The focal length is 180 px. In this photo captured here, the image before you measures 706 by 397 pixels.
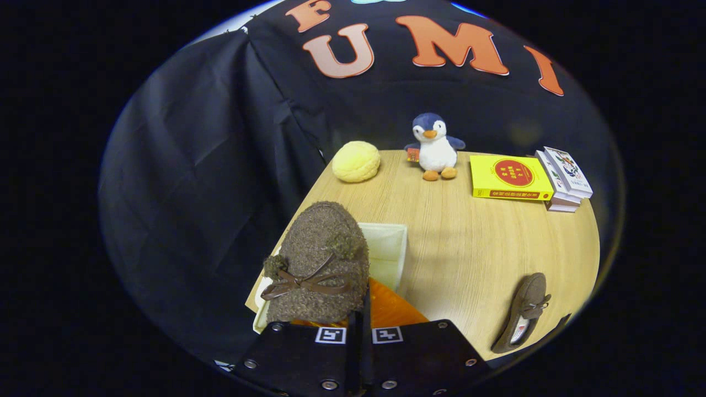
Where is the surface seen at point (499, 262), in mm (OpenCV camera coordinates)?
(311, 143, 291)

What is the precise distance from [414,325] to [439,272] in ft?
1.042

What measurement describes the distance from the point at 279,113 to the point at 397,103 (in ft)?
1.859

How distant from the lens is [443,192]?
1.552ft

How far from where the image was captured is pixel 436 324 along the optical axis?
0.207ft

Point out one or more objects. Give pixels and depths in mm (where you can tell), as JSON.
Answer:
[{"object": "worktop", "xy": [469, 254], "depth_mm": 334}, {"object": "plush penguin", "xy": [434, 146], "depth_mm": 464}, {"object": "yellow round cushion", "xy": [356, 161], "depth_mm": 536}, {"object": "fuzzy brown shoe", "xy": [317, 264]}, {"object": "storage box", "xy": [386, 248]}, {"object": "yellow book", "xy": [511, 178], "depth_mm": 367}]

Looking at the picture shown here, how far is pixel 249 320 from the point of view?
2.089 ft

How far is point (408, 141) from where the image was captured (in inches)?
28.78

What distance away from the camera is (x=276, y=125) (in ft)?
2.452

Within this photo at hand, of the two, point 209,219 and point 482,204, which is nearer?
point 482,204

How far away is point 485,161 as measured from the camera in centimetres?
45.0

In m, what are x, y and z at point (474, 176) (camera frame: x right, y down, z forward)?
(0.327, -0.096, 0.432)

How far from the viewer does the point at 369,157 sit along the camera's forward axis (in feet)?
1.772

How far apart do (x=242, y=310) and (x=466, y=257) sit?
99.9 cm

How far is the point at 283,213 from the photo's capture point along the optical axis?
3.005 feet

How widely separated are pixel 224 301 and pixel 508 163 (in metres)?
1.282

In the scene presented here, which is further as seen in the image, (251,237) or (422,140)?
(251,237)

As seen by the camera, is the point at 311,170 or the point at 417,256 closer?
the point at 417,256
